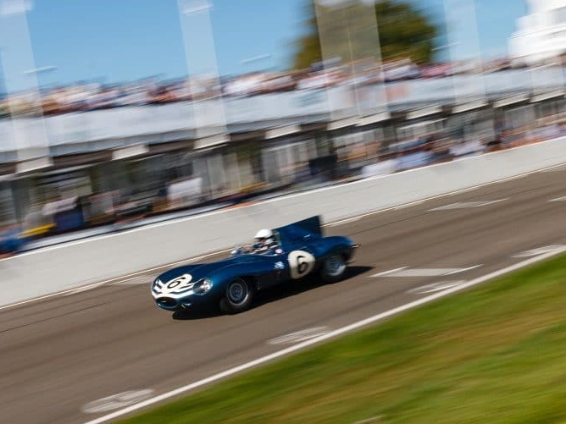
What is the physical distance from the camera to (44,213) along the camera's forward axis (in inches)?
813

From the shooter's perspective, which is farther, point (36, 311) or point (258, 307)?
point (36, 311)

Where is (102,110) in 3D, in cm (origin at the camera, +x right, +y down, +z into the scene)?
(-445, -252, 2357)

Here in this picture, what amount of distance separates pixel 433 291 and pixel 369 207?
539 inches

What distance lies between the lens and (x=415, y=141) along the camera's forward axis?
29.9 metres

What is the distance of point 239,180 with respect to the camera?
2540 centimetres

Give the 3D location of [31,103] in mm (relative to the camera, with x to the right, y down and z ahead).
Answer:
(-5284, -2289, 20144)

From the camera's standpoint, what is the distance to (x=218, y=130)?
80.3ft

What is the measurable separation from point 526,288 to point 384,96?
20.1 m

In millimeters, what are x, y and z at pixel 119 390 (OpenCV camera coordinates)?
(-1588, 1734, 9320)

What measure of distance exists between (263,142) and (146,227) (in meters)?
7.03

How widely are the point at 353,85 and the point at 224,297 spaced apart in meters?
17.6

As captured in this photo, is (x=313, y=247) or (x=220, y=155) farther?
(x=220, y=155)

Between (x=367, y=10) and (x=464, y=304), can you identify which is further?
(x=367, y=10)

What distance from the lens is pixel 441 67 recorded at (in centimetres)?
3351

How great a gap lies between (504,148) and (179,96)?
11896 mm

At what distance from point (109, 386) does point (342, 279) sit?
17.3 feet

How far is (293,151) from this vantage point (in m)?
27.0

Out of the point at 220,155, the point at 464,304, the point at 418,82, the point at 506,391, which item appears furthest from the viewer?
the point at 418,82

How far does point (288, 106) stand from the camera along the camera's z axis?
27801 millimetres

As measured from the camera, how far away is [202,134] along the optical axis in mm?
24309

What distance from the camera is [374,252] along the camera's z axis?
16.8 m

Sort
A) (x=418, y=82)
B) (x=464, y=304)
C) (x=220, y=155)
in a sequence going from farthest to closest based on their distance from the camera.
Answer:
(x=418, y=82) > (x=220, y=155) > (x=464, y=304)
